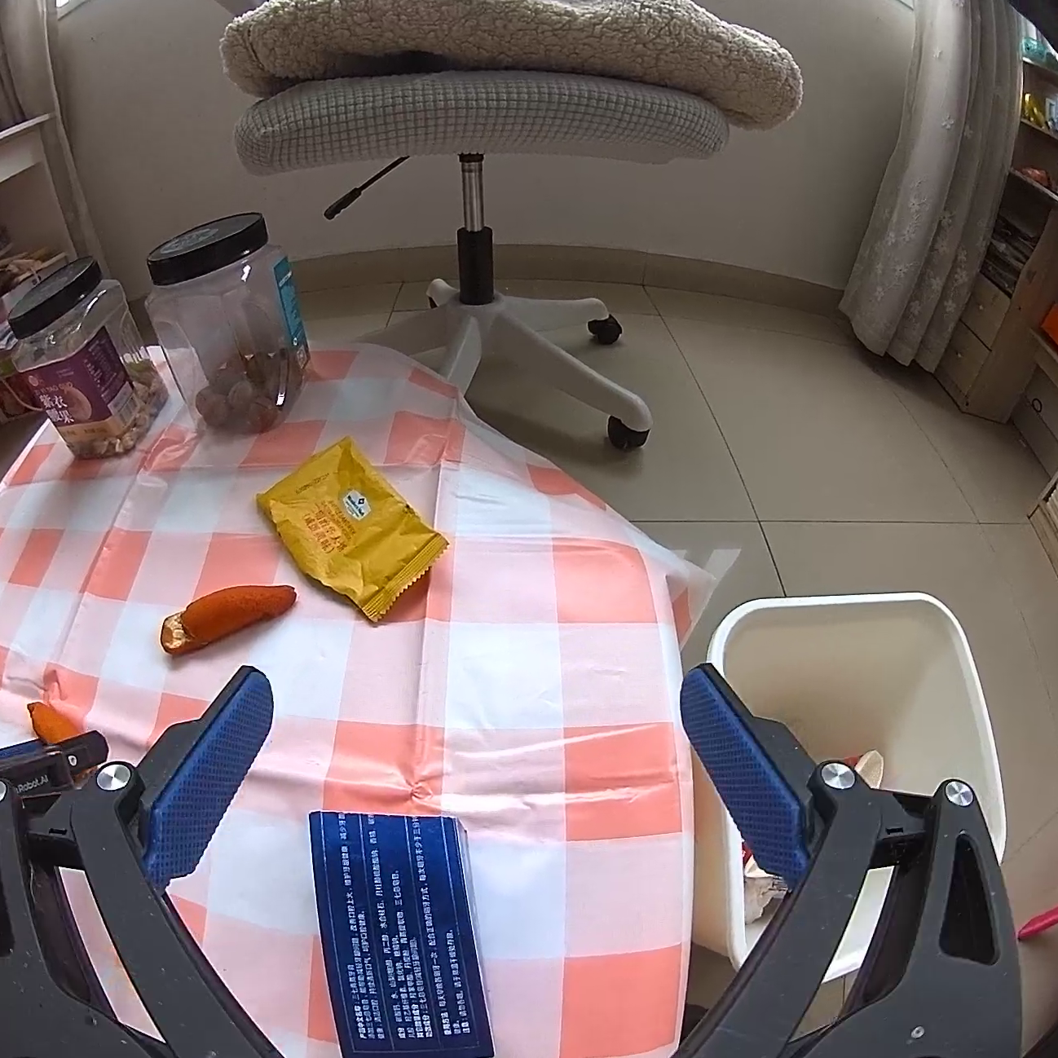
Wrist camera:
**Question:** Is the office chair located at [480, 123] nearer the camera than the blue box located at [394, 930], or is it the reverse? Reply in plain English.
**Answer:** From the camera's viewpoint, the closer of the office chair located at [480, 123] and the blue box located at [394, 930] is the blue box.

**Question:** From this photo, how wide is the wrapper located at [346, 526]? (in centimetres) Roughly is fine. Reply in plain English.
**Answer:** From the image, the width of the wrapper located at [346, 526] is estimated at 7 centimetres.

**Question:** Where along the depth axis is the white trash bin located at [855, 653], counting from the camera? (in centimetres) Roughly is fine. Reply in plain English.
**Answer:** The distance from the camera to the white trash bin located at [855, 653] is 27 centimetres.

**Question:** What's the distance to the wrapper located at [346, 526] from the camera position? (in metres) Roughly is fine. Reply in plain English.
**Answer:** From the viewpoint of this photo, the wrapper located at [346, 526] is 0.29 metres away.

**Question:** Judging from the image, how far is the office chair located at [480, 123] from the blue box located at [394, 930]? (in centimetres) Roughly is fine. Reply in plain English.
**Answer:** The blue box located at [394, 930] lies at a distance from the office chair located at [480, 123] of about 48 centimetres.

